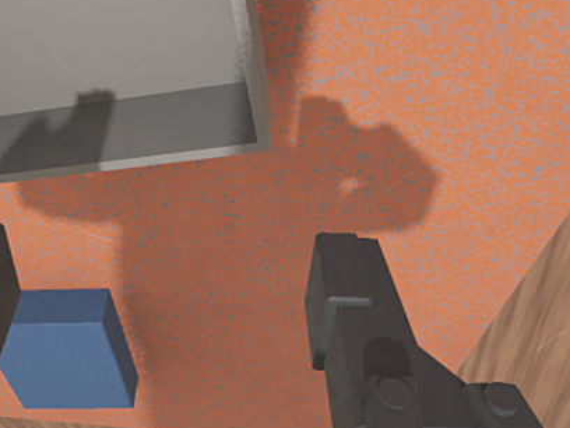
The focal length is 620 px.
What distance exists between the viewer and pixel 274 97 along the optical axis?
0.225m

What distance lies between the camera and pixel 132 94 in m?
0.217

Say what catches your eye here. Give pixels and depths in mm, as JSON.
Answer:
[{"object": "box", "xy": [69, 351], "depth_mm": 302}]

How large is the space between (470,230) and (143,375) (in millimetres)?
201

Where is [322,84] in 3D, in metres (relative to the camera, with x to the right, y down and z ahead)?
(0.013, -0.046, 0.222)

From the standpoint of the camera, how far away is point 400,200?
0.871 ft

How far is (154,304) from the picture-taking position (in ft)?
1.022

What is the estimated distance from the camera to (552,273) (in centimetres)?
30.4

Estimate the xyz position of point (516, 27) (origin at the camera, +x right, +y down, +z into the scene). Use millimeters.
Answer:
(74, -61, 211)

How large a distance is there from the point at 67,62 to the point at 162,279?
0.125 m

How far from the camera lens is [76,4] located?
0.192 m

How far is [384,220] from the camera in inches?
10.77

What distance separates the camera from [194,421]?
0.401 metres
